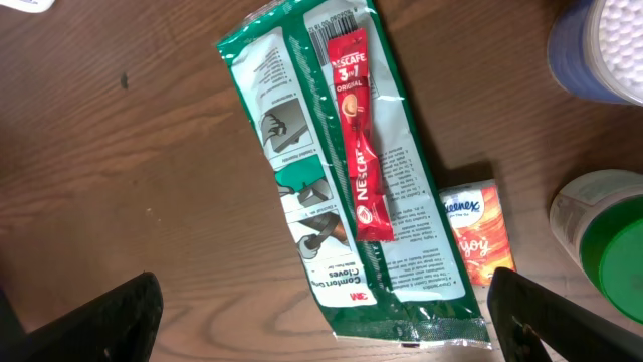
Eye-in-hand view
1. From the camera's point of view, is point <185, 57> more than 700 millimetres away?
No
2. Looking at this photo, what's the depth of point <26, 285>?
510 millimetres
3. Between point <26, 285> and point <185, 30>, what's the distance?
499 millimetres
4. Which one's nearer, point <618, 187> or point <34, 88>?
Point <618, 187>
